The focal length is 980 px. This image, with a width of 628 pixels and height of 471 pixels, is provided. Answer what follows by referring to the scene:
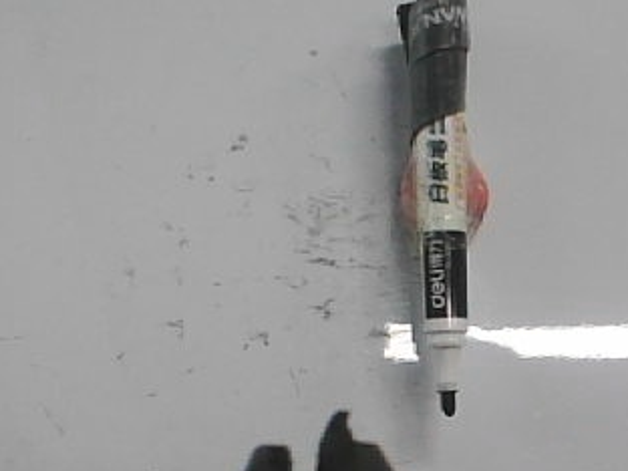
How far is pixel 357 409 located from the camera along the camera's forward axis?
12.90 inches

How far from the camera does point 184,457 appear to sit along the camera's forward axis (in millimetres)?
325

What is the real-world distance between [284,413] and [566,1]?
173 millimetres

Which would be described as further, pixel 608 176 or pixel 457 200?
pixel 608 176

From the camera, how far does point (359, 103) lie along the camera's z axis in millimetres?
345

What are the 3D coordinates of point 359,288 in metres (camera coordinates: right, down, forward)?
(0.015, 0.018, 0.335)

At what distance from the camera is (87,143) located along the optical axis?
34.4 cm

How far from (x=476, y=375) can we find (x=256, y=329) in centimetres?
7.6

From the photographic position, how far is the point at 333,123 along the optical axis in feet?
1.129

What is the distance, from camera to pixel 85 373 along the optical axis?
0.331 m

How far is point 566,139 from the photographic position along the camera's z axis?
0.342 m

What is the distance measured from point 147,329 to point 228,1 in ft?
0.388

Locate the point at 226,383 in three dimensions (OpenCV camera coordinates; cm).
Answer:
(-2.9, 5.0, 32.9)

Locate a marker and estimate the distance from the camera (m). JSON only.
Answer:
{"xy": [439, 204], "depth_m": 0.311}

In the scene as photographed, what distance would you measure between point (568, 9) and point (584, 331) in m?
0.113

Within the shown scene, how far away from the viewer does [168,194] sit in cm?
34.1
